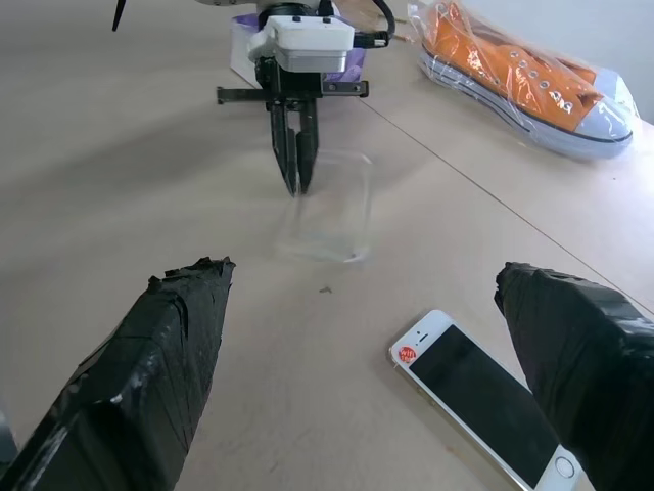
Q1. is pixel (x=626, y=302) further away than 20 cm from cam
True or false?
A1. false

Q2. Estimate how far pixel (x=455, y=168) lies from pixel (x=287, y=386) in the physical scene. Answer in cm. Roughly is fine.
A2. 28

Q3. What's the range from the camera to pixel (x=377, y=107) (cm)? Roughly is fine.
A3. 46

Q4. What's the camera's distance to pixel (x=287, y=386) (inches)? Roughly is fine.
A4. 9

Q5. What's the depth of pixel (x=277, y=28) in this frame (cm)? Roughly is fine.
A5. 24

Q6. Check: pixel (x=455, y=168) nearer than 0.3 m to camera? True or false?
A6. false

